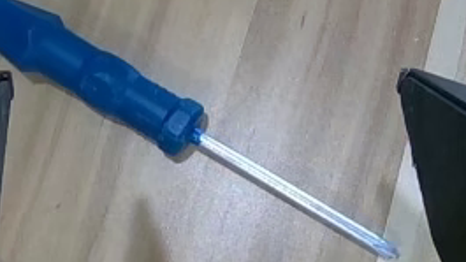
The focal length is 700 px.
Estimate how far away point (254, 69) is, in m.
0.228
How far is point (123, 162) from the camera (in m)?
0.224
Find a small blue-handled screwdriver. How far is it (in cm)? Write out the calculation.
Position in the image: (88, 67)
Edge pixels: (165, 153), (194, 103)
Size in the image = √((194 - 165)² + (153 - 103)²) = 58 px
True size ≈ 1.8 cm
Distance = focal length × true size / size in the image = 700 × 1.8 / 58 = 21.7 cm
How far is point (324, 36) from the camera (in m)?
0.229
